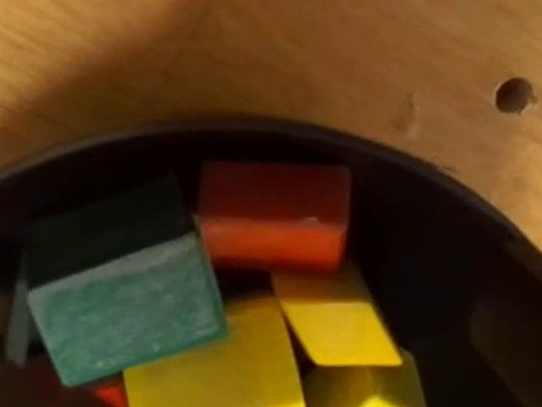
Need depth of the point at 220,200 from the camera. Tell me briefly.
The point at 220,200 sits about 19.3 centimetres away.
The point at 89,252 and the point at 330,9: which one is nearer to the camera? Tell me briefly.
That's the point at 89,252.
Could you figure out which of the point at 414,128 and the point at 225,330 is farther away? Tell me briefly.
Farther: the point at 414,128
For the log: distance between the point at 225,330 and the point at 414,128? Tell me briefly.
About 7.7 centimetres, straight-line.
